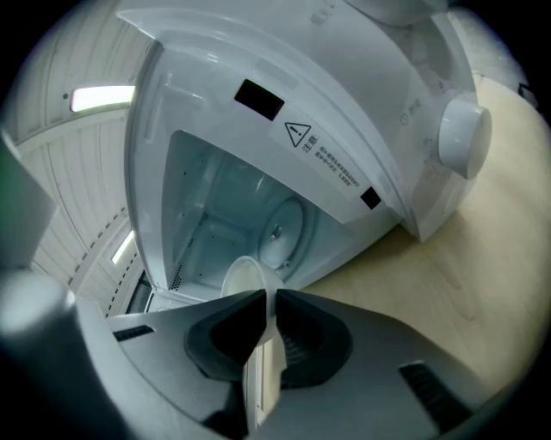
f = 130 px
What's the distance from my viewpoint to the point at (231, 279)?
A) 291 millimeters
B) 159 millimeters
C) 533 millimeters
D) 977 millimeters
B
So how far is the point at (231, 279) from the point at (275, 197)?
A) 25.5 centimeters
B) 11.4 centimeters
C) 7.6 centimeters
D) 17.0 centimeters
A
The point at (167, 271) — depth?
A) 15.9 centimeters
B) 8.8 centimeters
A
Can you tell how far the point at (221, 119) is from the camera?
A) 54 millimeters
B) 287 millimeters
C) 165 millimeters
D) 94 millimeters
A
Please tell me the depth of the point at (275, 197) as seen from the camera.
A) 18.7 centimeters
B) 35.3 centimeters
B
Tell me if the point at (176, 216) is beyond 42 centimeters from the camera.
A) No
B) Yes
A
